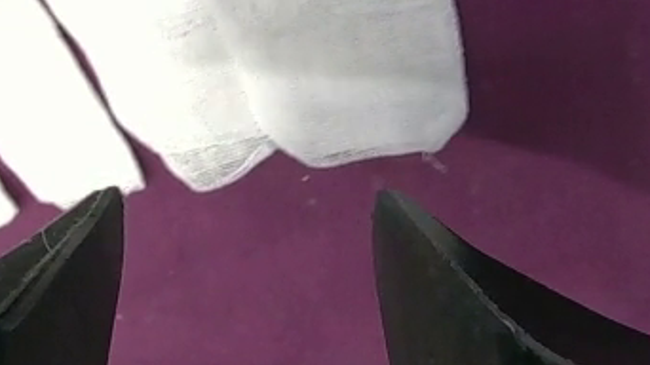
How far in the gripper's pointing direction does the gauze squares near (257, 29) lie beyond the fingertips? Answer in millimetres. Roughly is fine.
39
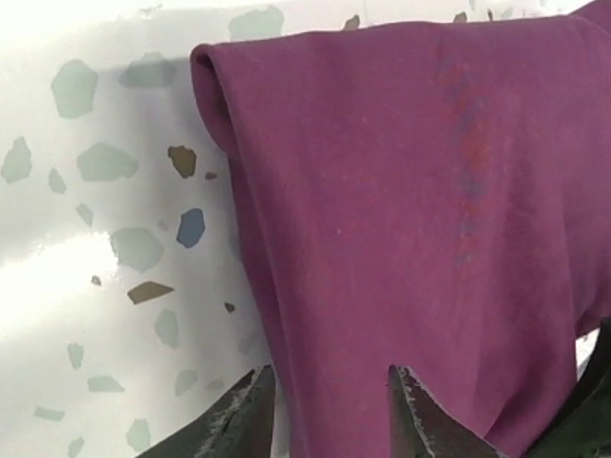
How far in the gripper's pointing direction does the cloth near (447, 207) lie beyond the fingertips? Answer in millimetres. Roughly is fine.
102
